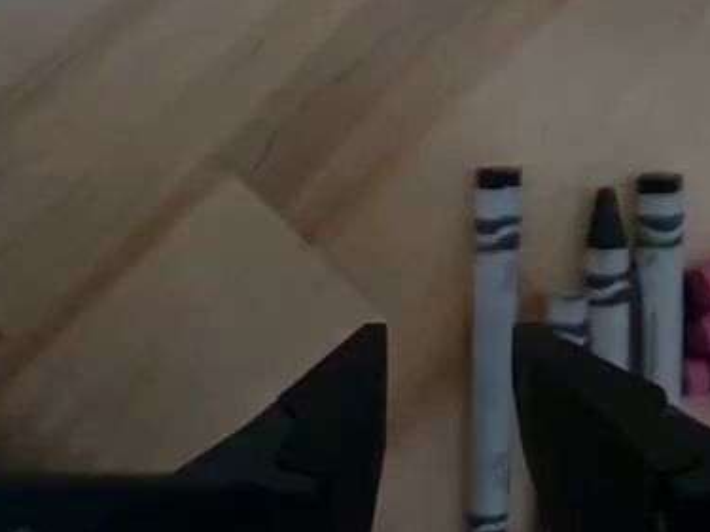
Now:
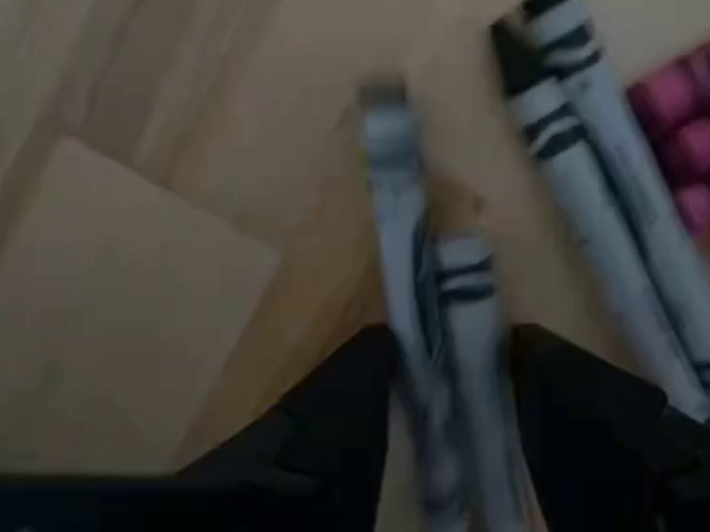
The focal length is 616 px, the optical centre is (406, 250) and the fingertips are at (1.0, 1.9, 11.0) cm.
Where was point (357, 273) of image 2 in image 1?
[440, 350]
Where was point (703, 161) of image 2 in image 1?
out of view
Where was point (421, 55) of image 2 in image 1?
[537, 194]
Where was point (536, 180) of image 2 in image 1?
[586, 318]
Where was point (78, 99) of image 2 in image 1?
[256, 144]
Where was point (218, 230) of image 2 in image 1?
[338, 286]
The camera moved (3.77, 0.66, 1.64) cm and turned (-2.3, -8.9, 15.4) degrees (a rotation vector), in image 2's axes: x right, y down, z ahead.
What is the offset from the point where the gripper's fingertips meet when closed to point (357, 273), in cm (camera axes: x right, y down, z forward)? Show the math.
Match in image 1: (440, 350)
Lens distortion: small
Without the rotation = (440, 350) rotated by (2.3, 8.9, -15.4) degrees = (559, 301)
Disparity in x = 559 - 357 = 202 px
Pixels from centre = 559 - 406 = 153 px
Depth = (focal length × move right - pixels from centre × move ahead) / disparity = (616 × 3.77 - 153 × 1.64) / 202 = (2322.32 - 250.92) / 202 = 2071.4 / 202 = 10.3 cm
Right of the camera = (x - centre x) × depth / focal length = (357 - 406) × 10.3 / 616 = -0.8 cm
Down from the camera = (y - centre y) × depth / focal length = (273 - 250) × 10.3 / 616 = 0.4 cm
Offset = (right, down, depth) - fingertips = (-0.8, 0.4, 10.3) - (1.0, 1.9, 11.0) = (-1.8, -1.5, -0.7) cm
Would closing now pinch that exact spot? maybe
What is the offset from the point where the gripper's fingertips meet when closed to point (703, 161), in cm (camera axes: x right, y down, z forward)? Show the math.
Match in image 1: out of view, so can't triangulate
Depth ≈ 9.8 cm
Right of the camera = (x - centre x) × depth / focal length = (703 - 406) × 9.8 / 616 = 4.7 cm
Down from the camera = (y - centre y) × depth / focal length = (161 - 250) × 9.8 / 616 = -1.4 cm
Offset = (right, down, depth) - fingertips = (4.7, -1.4, 9.8) - (1.0, 1.9, 11.0) = (3.7, -3.3, -1.2) cm
Would closing now pinch that exact spot? no
